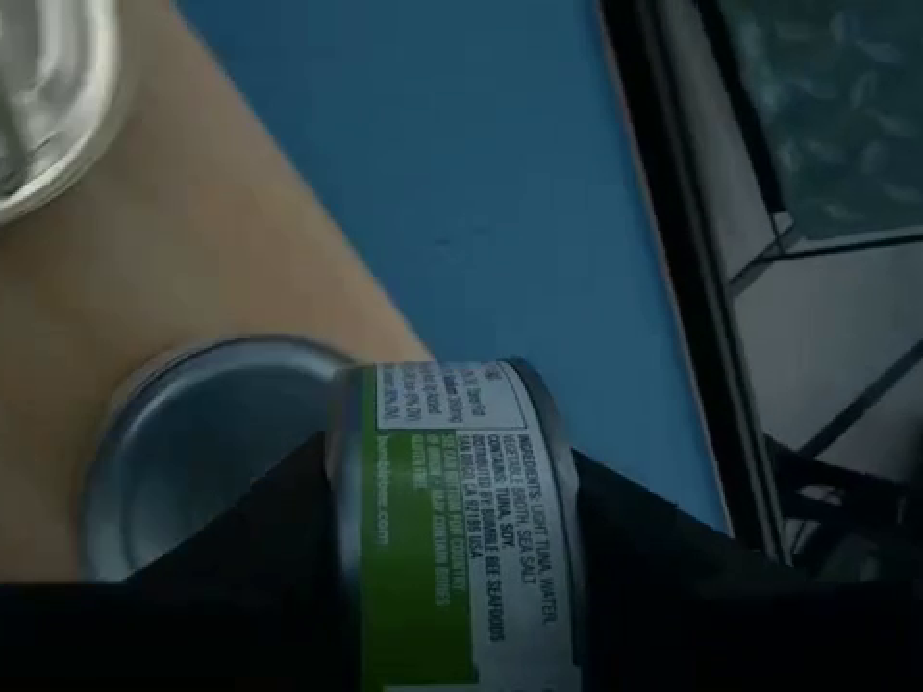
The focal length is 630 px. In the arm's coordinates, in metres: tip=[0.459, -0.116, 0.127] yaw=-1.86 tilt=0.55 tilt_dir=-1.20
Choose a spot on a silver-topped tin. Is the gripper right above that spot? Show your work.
Silver-topped tin: at (210, 452)
Where the gripper would land: (287, 401)
Gap right in the image ~ -0.031 m
Gap up in the image ~ -0.005 m
Image right, in the arm's axes = (cos(yaw), sin(yaw)) = (cos(-1.86), sin(-1.86)) = (-0.285, -0.958)
Image up, in the arm's axes = (-sin(yaw), cos(yaw)) = (0.958, -0.285)
Move = gap right * image right + gap up * image up = -0.031 * (-0.285, -0.958) + (-0.005) * (0.958, -0.285) = (0.004, 0.031) m
Target = tip + move = (0.459, -0.116) + (0.004, 0.031) = (0.463, -0.085) m
Distance to move = sqrt(0.004**2 + 0.031**2) = 0.031 m
Lined up (within 0.02 m)? 0.031 >= 0.02, so no
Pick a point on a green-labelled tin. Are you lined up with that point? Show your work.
Green-labelled tin: at (452, 510)
Where the gripper would land: (287, 401)
Gap right in the image ~ -0.016 m (measured parallel to the ground, though from here the point appears right of the landing spot)
Gap up in the image ~ 0.000 m
Image right, in the arm's axes = (cos(yaw), sin(yaw)) = (cos(-1.86), sin(-1.86)) = (-0.285, -0.958)
Image up, in the arm's axes = (-sin(yaw), cos(yaw)) = (0.958, -0.285)
Move = gap right * image right + gap up * image up = -0.016 * (-0.285, -0.958) + 0.000 * (0.958, -0.285) = (0.005, 0.015) m
Target = tip + move = (0.459, -0.116) + (0.005, 0.015) = (0.464, -0.101) m
Distance to move = sqrt(0.005**2 + 0.015**2) = 0.016 m
Lined up (within 0.02 m)? 0.016 < 0.02, so yes
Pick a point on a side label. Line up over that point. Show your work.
Side label: at (454, 462)
Where the gripper would land: (287, 401)
Gap right in the image ~ -0.013 m (measured parallel to the ground, though from here the point appears right of the landing spot)
Gap up in the image ~ 0.005 m (measured parallel to the ground, though from here the point appears below the landing spot)
Image right, in the arm's axes = (cos(yaw), sin(yaw)) = (cos(-1.86), sin(-1.86)) = (-0.285, -0.958)
Image up, in the arm's axes = (-sin(yaw), cos(yaw)) = (0.958, -0.285)
Move = gap right * image right + gap up * image up = -0.013 * (-0.285, -0.958) + 0.005 * (0.958, -0.285) = (0.008, 0.011) m
Target = tip + move = (0.459, -0.116) + (0.008, 0.011) = (0.467, -0.105) m
Distance to move = sqrt(0.008**2 + 0.011**2) = 0.014 m
Lined up already (within 0.02 m)? 0.014 < 0.02, so yes
